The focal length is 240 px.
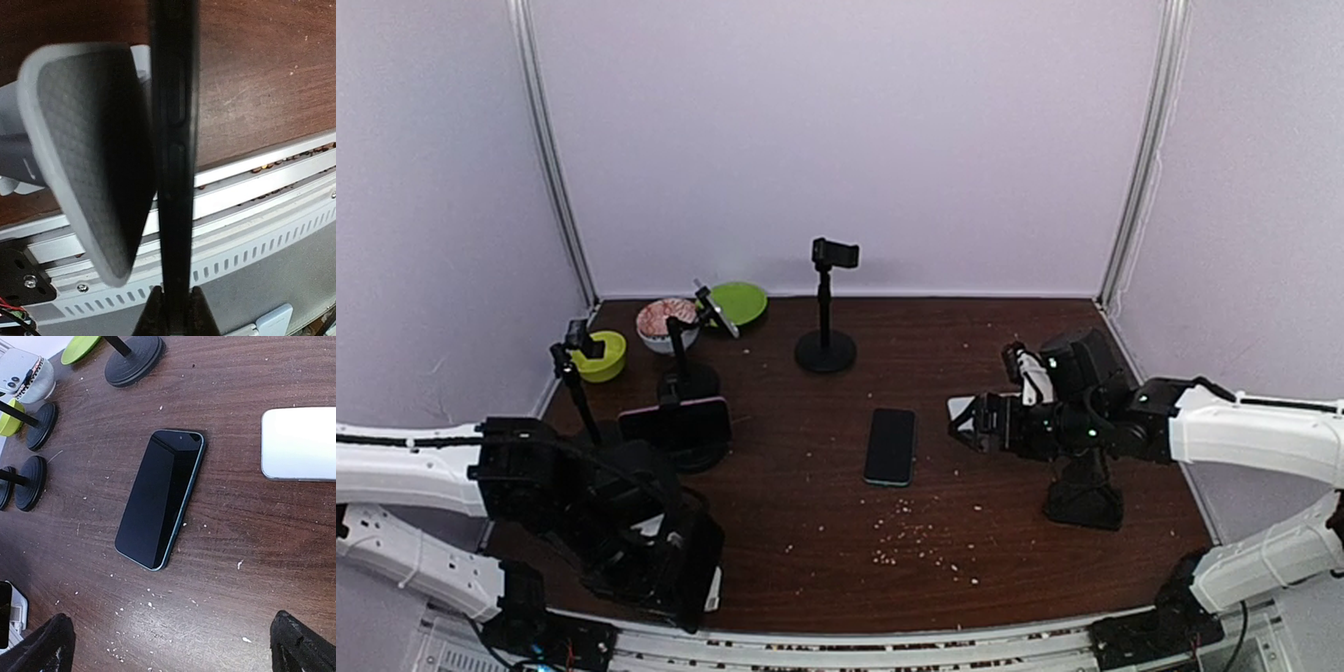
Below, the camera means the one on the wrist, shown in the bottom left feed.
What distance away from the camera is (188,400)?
10.36 inches

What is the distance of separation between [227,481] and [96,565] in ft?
0.612

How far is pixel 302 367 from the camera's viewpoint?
0.197m

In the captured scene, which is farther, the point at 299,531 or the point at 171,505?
the point at 171,505

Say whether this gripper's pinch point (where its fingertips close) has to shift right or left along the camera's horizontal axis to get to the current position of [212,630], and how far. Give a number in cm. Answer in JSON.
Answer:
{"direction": "right", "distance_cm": 3.9}

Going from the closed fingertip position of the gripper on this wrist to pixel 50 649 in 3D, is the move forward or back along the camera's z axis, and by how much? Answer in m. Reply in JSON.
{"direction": "back", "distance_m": 0.021}

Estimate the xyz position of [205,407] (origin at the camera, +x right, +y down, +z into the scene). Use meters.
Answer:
(0.042, -0.107, 0.249)

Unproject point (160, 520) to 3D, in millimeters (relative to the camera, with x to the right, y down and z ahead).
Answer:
(-7, 16, 238)

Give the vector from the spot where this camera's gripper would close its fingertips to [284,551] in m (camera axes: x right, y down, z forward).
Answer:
(0.095, -0.015, 0.086)

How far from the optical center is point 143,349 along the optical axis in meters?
0.305

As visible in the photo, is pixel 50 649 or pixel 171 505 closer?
pixel 50 649

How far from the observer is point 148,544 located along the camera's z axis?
239 mm

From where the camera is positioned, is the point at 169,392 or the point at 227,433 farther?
the point at 169,392

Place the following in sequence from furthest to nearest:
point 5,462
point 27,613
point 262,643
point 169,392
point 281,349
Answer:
point 5,462, point 27,613, point 169,392, point 281,349, point 262,643

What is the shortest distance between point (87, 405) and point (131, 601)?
1.072ft

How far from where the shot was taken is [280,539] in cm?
18.3

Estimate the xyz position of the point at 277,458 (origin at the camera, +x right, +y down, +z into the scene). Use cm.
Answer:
(9.6, -3.9, 19.1)

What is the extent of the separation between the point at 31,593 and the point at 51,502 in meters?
0.167

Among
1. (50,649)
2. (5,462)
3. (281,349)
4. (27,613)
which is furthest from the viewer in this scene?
(5,462)

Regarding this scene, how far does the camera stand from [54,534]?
0.342m

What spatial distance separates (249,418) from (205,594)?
0.176 m

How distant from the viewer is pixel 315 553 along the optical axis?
0.165 m

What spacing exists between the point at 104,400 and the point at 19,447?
0.309 metres

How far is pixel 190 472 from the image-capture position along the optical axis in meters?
0.230

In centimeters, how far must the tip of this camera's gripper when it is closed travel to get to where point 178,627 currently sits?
13.5

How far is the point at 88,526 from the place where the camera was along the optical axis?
302 millimetres

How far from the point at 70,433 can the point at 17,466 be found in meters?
0.214
